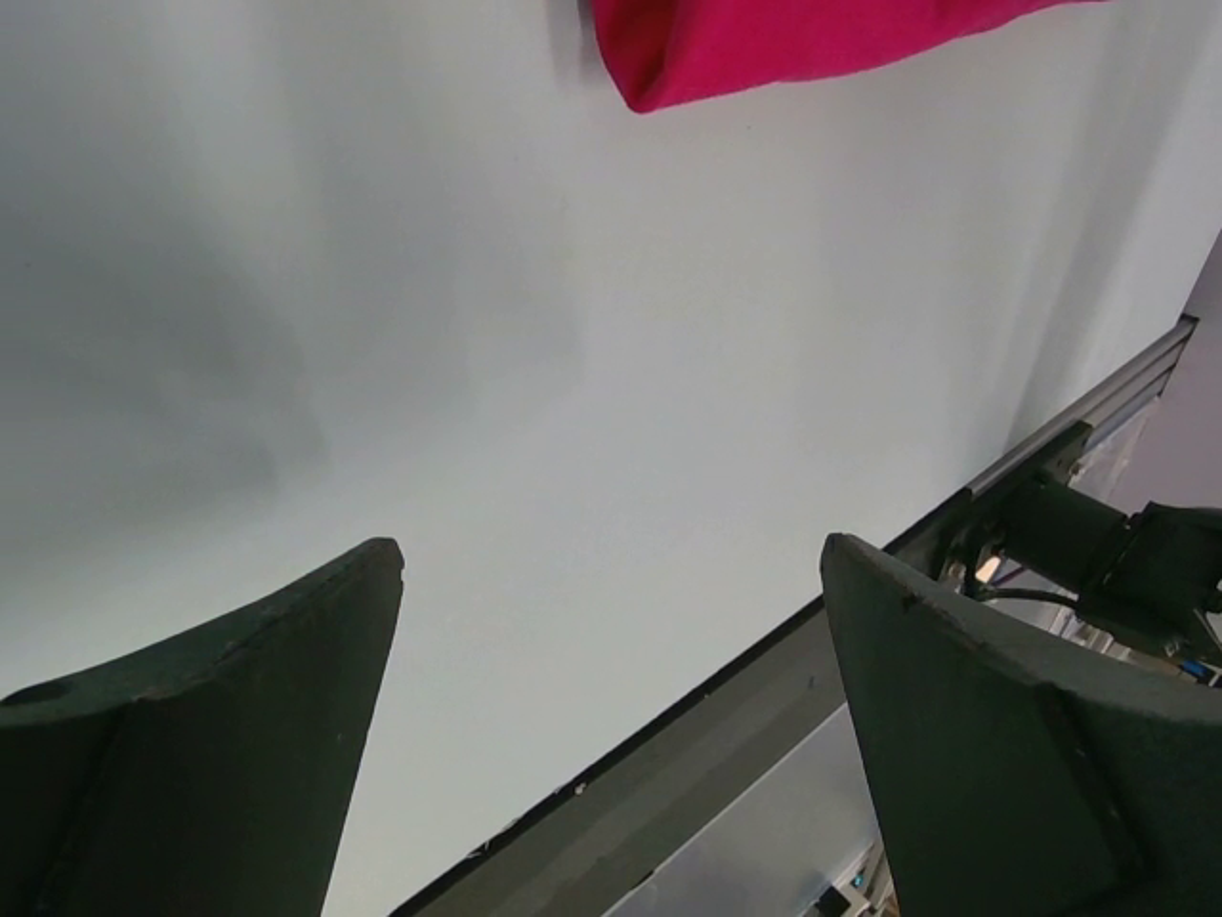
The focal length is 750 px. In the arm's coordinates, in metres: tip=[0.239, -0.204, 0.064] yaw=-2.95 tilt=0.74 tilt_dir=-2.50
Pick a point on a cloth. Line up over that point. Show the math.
Cloth: pixel (673, 52)
Going straight down, the gripper lands at: (463, 439)
Error right in the image ≈ 0.044 m
Error up in the image ≈ 0.084 m
Image right, in the arm's axes = (cos(yaw), sin(yaw)) = (cos(-2.95), sin(-2.95)) = (-0.982, -0.190)
Image up, in the arm's axes = (-sin(yaw), cos(yaw)) = (0.190, -0.982)
Move = error right × image right + error up × image up = 0.044 × (-0.982, -0.190) + 0.084 × (0.190, -0.982) = (-0.027, -0.091) m
Goal = tip + move = (0.239, -0.204) + (-0.027, -0.091) = (0.212, -0.295) m
Length of the move = √((-0.027)² + (-0.091)²) = 0.095 m
Lined up before the move (within 0.02 m)? 0.095 ≥ 0.02, so no
